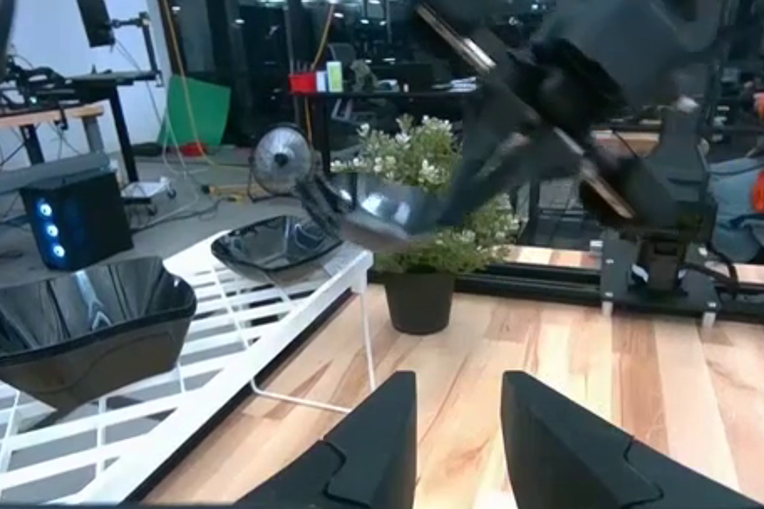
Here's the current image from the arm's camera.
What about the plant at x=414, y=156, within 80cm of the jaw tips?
Yes.
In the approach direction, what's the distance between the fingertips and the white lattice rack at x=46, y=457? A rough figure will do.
9cm or so.
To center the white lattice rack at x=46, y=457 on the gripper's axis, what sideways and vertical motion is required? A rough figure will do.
Shift 16cm to the left and 8cm down.
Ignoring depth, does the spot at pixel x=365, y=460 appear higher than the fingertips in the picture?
No.
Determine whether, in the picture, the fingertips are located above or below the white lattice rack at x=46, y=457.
The fingertips appear above the white lattice rack at x=46, y=457 in the picture.
